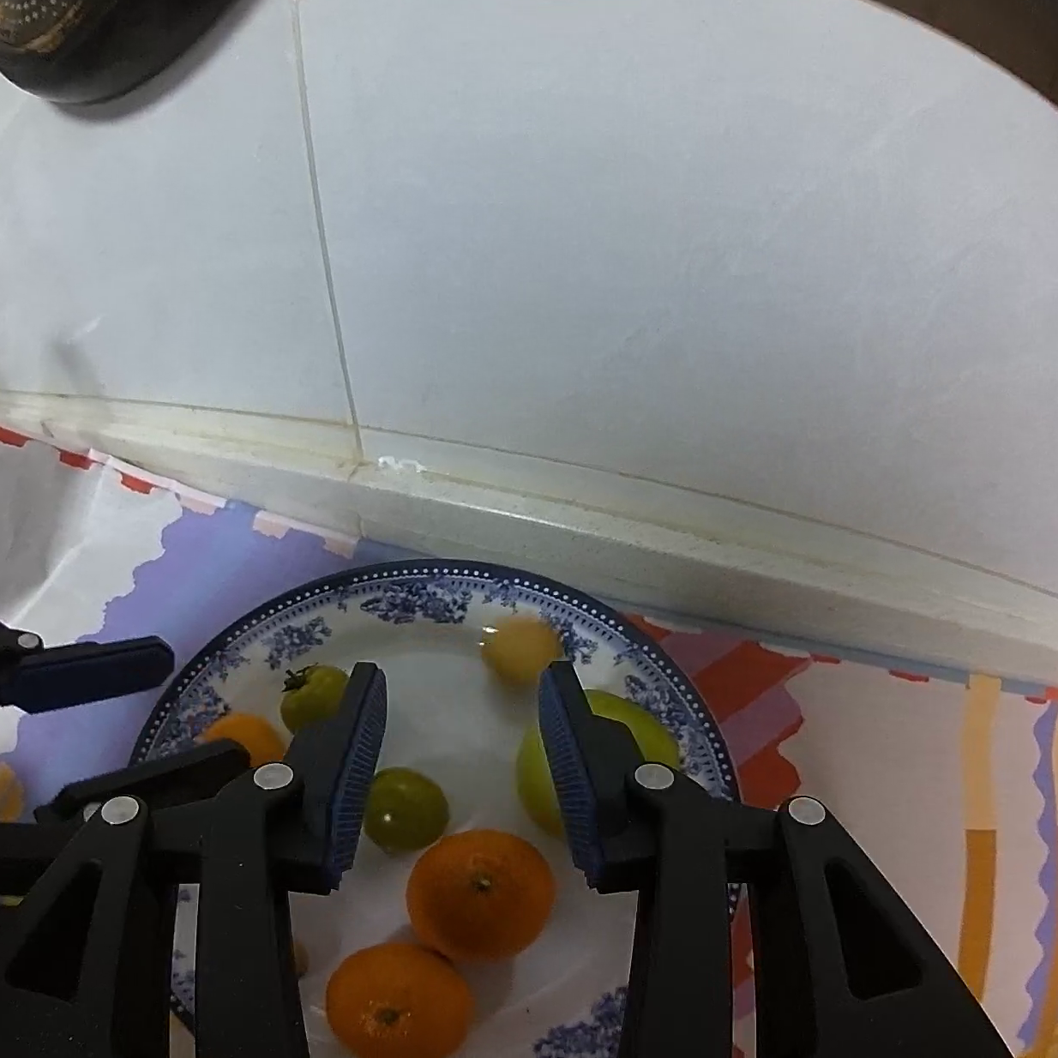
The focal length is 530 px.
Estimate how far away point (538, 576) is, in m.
0.216
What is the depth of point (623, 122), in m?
0.107
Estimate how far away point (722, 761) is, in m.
0.154
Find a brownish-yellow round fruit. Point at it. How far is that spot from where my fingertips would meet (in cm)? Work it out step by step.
Where the fingertips would meet: at (466, 679), depth ≈ 12.9 cm
Brownish-yellow round fruit: at (519, 650), depth ≈ 18.6 cm
Ahead = object depth − fingertip depth = 18.6 − 12.9 = 5.7 cm
Right of the fingertips ≈ 1.9 cm
Down from the fingertips ≈ 0.5 cm
Distance = √(ahead² + right² + down²) = √(5.7² + 1.9² + 0.5²) = 6.0 cm
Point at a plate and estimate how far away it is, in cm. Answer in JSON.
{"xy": [413, 619], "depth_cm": 21.3}
